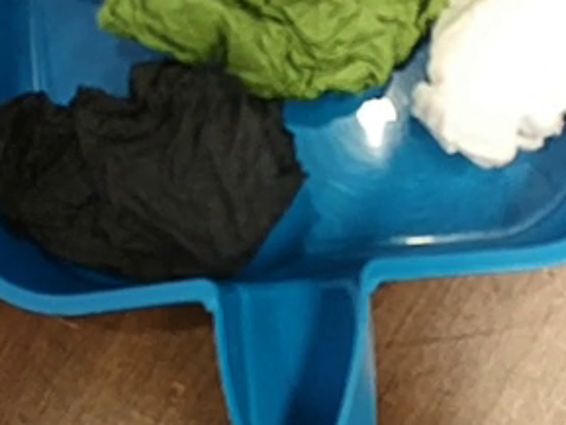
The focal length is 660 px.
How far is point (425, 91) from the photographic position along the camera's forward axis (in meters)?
0.093

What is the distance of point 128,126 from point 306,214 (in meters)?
0.033

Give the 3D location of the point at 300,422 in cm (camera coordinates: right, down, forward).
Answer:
(0.2, 2.8, 8.7)

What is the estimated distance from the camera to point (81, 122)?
94 millimetres

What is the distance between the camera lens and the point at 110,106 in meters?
0.094

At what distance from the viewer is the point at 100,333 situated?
115 mm

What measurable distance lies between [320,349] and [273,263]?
0.020 meters

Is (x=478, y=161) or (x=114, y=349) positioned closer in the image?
(x=478, y=161)

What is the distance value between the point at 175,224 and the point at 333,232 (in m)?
0.029

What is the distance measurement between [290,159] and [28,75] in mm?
58

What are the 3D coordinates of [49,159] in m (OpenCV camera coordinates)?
(-0.036, -0.008, 0.097)

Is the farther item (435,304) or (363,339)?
(435,304)

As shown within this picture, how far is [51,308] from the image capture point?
3.48 inches

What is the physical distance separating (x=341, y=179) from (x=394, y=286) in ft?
0.069

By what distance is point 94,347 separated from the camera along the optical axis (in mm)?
115

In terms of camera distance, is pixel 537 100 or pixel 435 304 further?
pixel 435 304

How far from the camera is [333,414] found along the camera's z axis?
8.5 centimetres

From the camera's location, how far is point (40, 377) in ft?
0.378

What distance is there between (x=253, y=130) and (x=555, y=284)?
2.39 inches

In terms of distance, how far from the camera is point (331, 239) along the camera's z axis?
106mm

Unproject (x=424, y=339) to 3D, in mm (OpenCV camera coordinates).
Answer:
(24, 22, 110)
